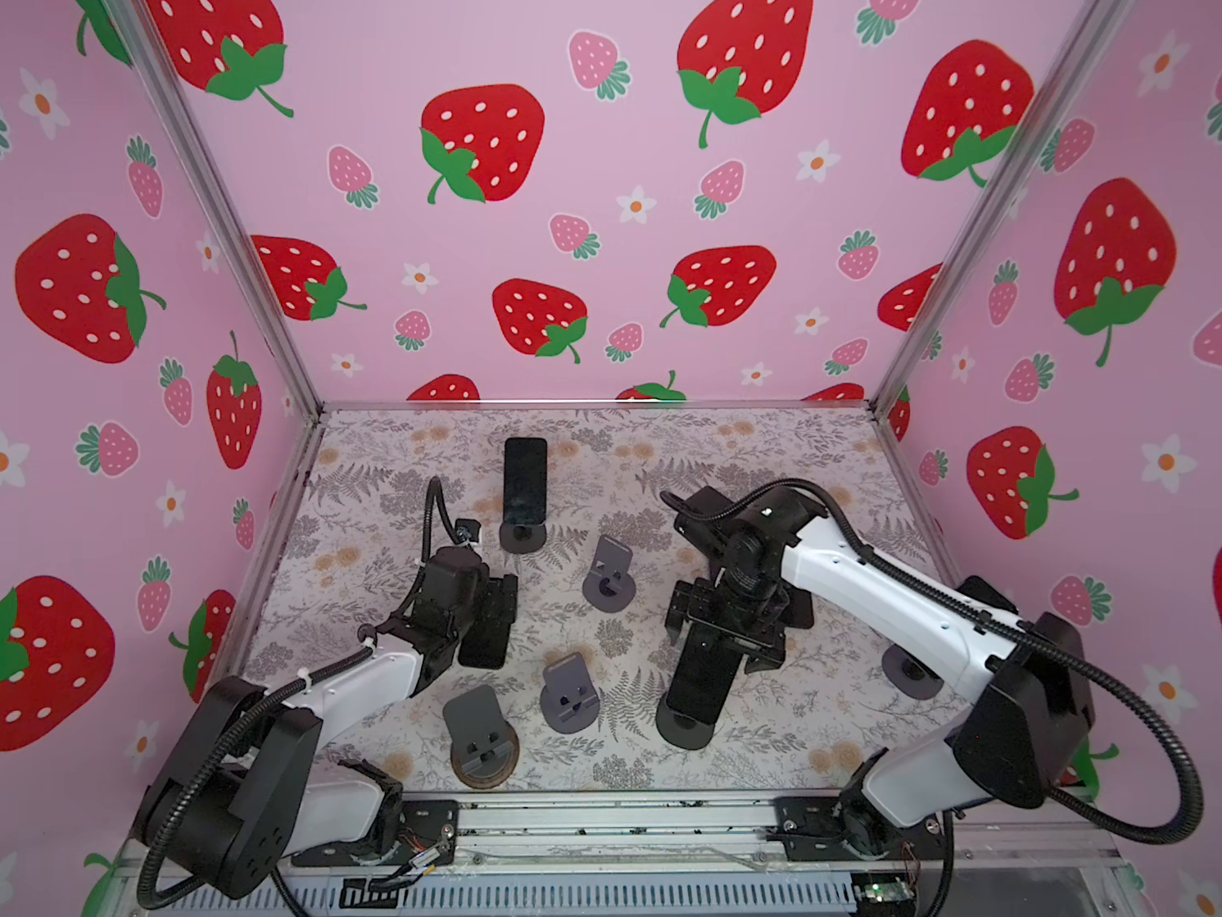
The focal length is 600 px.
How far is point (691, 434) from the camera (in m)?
1.20
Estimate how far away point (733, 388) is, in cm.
125.1
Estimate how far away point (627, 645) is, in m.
0.91
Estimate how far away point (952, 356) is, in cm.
105.9
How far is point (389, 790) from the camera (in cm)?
65.3
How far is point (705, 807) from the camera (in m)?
0.78
